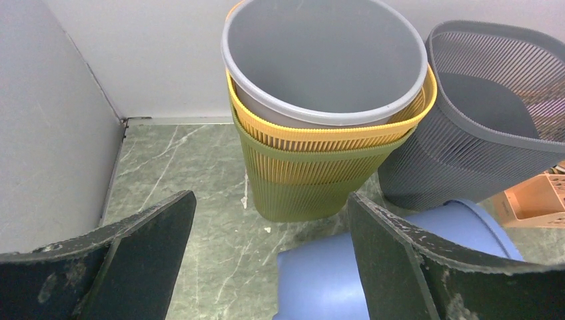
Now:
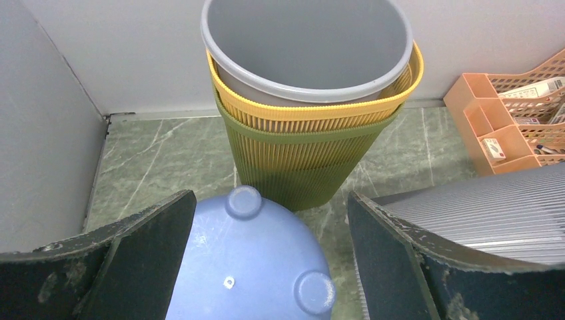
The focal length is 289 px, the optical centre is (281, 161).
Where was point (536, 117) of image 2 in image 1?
[550, 135]
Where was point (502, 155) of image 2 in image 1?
hidden
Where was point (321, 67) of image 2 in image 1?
[335, 83]
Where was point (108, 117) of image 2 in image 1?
[125, 120]
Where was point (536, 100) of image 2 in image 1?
[550, 118]
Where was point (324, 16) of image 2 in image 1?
[340, 34]
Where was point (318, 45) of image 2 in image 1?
[333, 61]
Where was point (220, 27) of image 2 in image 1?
[238, 45]
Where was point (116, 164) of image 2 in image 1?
[131, 167]
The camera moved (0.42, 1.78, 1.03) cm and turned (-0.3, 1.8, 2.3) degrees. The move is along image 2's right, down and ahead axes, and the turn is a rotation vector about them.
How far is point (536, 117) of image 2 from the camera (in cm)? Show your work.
Match in image 1: (550, 135)
Lens distortion: small
Corrected for the turn = (550, 135) rotated by (0.3, -1.8, -2.3) degrees = (532, 124)
Parallax in y = 124 - 117 = 7 px, too small to triangulate
Depth by eye: about 73.7 cm
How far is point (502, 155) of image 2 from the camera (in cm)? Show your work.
Match in image 1: hidden, so can't triangulate
Depth by eye: about 64.5 cm
